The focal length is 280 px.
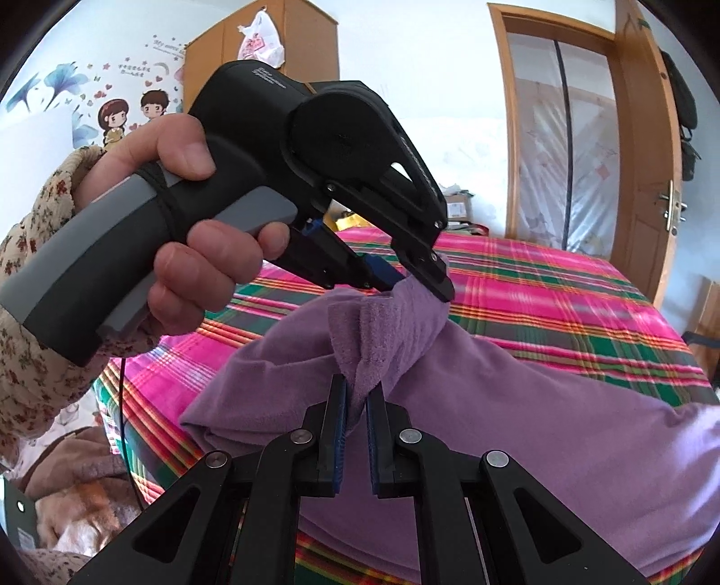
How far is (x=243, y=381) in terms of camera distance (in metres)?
0.182

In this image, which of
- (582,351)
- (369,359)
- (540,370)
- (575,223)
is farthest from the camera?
(575,223)

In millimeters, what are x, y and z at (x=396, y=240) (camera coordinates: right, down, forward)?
(20, -37, 149)

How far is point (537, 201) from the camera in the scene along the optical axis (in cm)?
138.7

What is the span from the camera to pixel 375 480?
0.064 metres

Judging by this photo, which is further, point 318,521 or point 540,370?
point 540,370

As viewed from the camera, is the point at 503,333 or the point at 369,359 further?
the point at 503,333

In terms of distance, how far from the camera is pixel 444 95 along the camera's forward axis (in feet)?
3.667

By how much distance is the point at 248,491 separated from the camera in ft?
0.199

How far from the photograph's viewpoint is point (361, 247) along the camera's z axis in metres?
0.593

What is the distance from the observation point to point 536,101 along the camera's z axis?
3.536 feet

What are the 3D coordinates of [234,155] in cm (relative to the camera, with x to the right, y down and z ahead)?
(-4.7, -5.8, 8.7)

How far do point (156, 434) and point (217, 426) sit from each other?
0.078 m

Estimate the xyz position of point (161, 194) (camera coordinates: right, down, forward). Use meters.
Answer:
(-0.064, -0.037, 0.067)

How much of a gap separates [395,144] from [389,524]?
0.577 ft

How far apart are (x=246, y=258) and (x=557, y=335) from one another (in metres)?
0.314

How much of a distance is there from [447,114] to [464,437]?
157.3 cm

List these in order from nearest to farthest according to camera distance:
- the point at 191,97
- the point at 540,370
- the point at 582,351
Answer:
the point at 540,370 < the point at 582,351 < the point at 191,97

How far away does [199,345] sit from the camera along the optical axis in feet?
0.943

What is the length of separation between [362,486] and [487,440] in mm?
81

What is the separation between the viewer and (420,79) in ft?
3.657

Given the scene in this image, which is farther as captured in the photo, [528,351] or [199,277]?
[528,351]

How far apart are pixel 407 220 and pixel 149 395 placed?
10.92 inches
